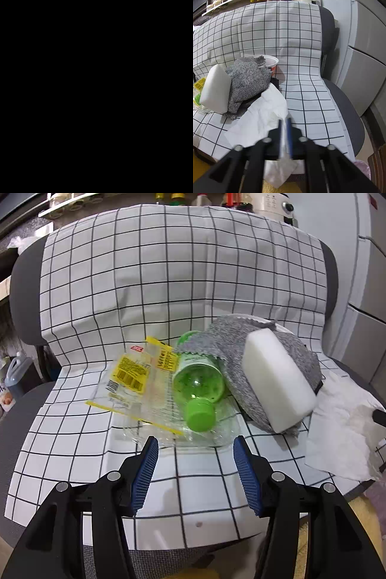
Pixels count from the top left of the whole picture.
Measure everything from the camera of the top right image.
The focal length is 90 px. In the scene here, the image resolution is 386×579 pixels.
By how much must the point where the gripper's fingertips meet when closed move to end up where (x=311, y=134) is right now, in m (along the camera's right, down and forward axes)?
(0.053, 0.034, 0.044)

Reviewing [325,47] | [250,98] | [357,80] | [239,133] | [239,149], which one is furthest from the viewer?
[357,80]

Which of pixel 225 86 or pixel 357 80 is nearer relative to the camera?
pixel 225 86

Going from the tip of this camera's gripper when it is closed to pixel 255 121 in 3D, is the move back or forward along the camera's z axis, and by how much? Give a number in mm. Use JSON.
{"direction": "forward", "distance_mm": 44}

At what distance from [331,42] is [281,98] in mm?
338

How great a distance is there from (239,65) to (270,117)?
0.557 feet

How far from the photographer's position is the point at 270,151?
6.6cm

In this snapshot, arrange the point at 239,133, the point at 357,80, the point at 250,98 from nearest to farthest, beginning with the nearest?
the point at 239,133 < the point at 250,98 < the point at 357,80

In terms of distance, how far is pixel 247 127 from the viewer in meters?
0.168

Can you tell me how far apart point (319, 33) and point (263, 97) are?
1.085ft

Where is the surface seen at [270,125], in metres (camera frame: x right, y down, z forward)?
(-0.034, 0.053, 0.158)

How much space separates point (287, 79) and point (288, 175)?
1.010ft

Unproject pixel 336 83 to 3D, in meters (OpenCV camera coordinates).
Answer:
(0.277, -0.080, 0.489)

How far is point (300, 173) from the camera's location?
0.112 m

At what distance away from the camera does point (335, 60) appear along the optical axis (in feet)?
1.543

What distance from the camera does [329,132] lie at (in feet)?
0.561

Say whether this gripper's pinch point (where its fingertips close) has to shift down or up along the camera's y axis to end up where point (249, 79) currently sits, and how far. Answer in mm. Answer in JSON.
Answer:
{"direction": "up", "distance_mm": 82}

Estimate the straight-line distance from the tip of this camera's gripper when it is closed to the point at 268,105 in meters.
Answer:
0.068

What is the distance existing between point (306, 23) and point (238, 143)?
440mm

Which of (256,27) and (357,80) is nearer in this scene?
(256,27)

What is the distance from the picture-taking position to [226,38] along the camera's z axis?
0.826 ft

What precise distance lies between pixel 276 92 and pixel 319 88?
16.8 centimetres

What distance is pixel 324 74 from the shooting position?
0.570 m

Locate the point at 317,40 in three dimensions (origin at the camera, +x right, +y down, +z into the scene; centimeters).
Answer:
(11.7, -22.3, 30.7)

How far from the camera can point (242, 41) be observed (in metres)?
0.285

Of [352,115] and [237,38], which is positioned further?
[237,38]

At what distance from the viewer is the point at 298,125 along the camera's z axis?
0.618 feet
